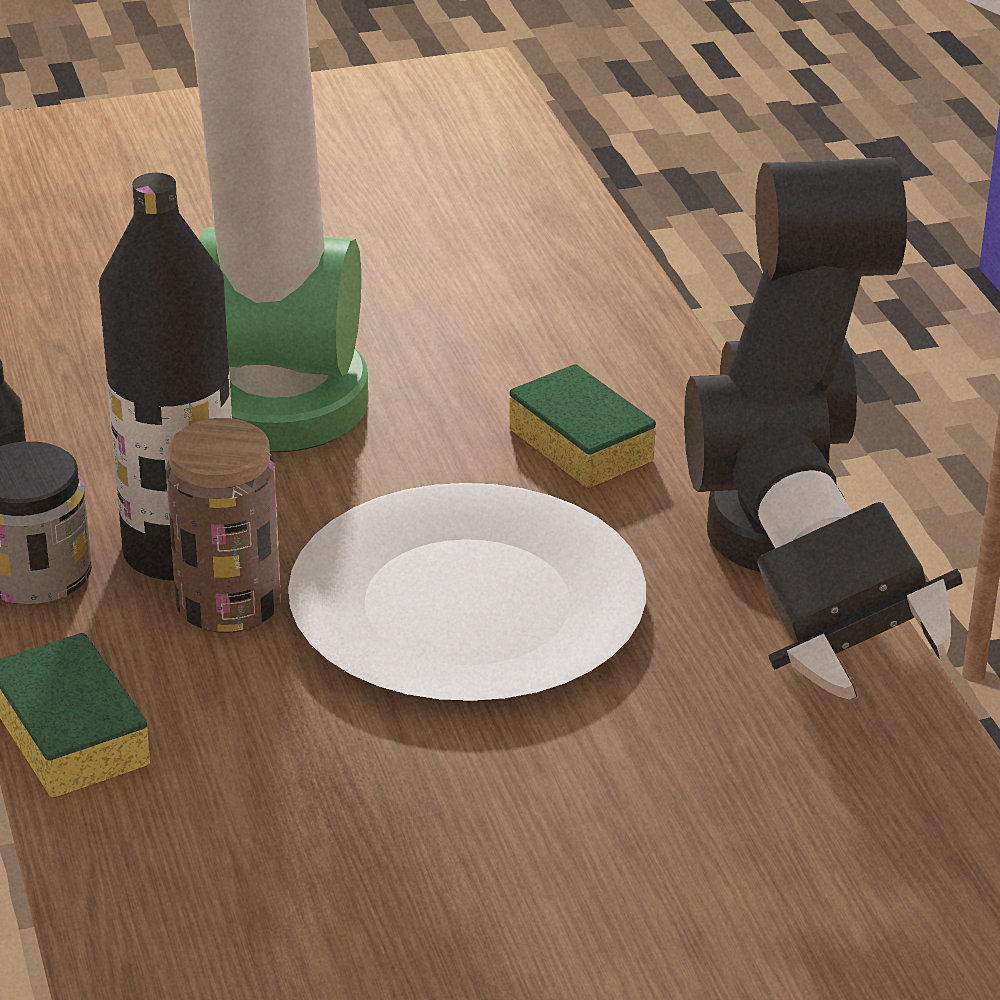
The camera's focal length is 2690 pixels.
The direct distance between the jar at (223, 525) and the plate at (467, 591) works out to 20 centimetres.
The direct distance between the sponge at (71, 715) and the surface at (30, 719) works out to 3 centimetres.
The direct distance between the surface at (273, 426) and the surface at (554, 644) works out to 33 centimetres.
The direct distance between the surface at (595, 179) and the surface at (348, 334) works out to 46 centimetres.
